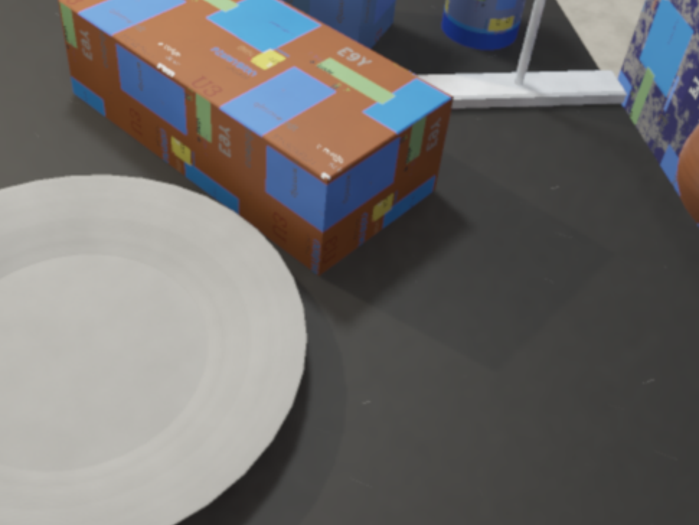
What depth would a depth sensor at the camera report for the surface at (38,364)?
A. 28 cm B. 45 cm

B

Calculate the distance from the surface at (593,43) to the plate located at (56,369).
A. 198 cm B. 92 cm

A

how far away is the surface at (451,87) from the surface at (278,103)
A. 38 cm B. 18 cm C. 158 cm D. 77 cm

B

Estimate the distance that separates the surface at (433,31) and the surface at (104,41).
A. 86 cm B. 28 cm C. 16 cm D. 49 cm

B

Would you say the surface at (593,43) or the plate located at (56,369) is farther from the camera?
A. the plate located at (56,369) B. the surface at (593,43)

B

